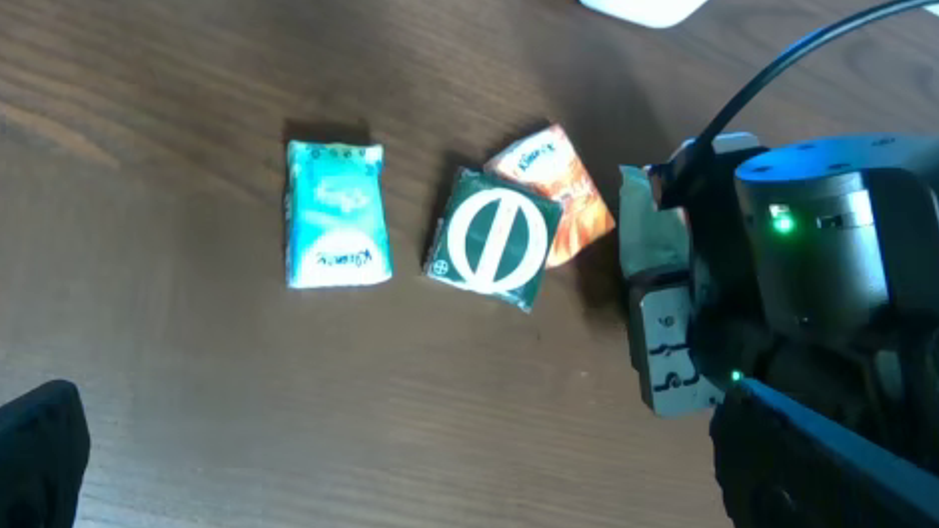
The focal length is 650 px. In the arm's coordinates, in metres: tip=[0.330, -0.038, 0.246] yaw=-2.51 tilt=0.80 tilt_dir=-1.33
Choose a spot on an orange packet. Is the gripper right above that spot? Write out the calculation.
Orange packet: pixel (538, 161)
Where the gripper would land: (205, 381)
Offset right in the image ~ 0.180 m
Offset up in the image ~ 0.127 m
Image right, in the arm's axes = (cos(yaw), sin(yaw)) = (cos(-2.51), sin(-2.51)) = (-0.807, -0.590)
Image up, in the arm's axes = (-sin(yaw), cos(yaw)) = (0.590, -0.807)
Move = offset right * image right + offset up * image up = 0.180 * (-0.807, -0.590) + 0.127 * (0.590, -0.807) = (-0.070, -0.209) m
Target = tip + move = (0.330, -0.038) + (-0.070, -0.209) = (0.260, -0.247) m
Distance to move = sqrt((-0.070)**2 + (-0.209)**2) = 0.220 m
Lined up (within 0.02 m)? 0.220 >= 0.02, so no
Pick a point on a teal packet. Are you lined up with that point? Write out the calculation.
Teal packet: pixel (338, 237)
Where the gripper would land: (205, 381)
Offset right in the image ~ 0.057 m
Offset up in the image ~ 0.071 m
Image right, in the arm's axes = (cos(yaw), sin(yaw)) = (cos(-2.51), sin(-2.51)) = (-0.807, -0.590)
Image up, in the arm's axes = (-sin(yaw), cos(yaw)) = (0.590, -0.807)
Move = offset right * image right + offset up * image up = 0.057 * (-0.807, -0.590) + 0.071 * (0.590, -0.807) = (-0.004, -0.091) m
Target = tip + move = (0.330, -0.038) + (-0.004, -0.091) = (0.326, -0.129) m
Distance to move = sqrt((-0.004)**2 + (-0.091)**2) = 0.091 m
Lined up (within 0.02 m)? 0.091 >= 0.02, so no
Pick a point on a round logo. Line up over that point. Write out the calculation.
Round logo: pixel (516, 209)
Where the gripper would land: (205, 381)
Offset right in the image ~ 0.155 m
Offset up in the image ~ 0.093 m
Image right, in the arm's axes = (cos(yaw), sin(yaw)) = (cos(-2.51), sin(-2.51)) = (-0.807, -0.590)
Image up, in the arm's axes = (-sin(yaw), cos(yaw)) = (0.590, -0.807)
Move = offset right * image right + offset up * image up = 0.155 * (-0.807, -0.590) + 0.093 * (0.590, -0.807) = (-0.070, -0.167) m
Target = tip + move = (0.330, -0.038) + (-0.070, -0.167) = (0.260, -0.205) m
Distance to move = sqrt((-0.070)**2 + (-0.167)**2) = 0.181 m
Already lined up (within 0.02 m)? 0.181 >= 0.02, so no
